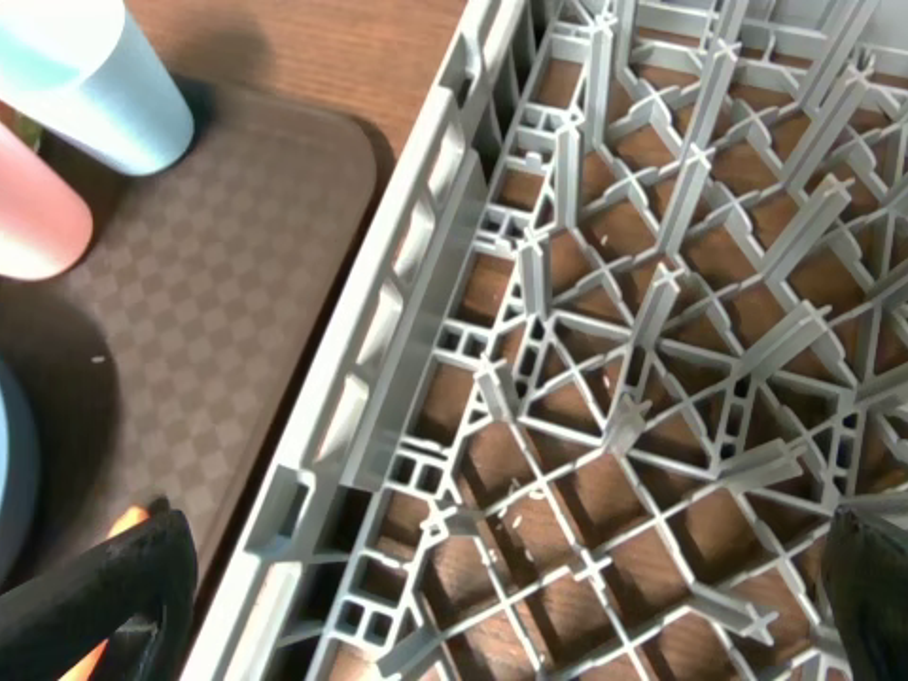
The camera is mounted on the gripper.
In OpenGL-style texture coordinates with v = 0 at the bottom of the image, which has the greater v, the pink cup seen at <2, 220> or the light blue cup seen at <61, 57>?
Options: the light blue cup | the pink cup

the light blue cup

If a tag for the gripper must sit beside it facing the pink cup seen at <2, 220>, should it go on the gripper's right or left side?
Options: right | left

left

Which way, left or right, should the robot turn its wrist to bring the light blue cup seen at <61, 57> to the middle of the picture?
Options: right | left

left

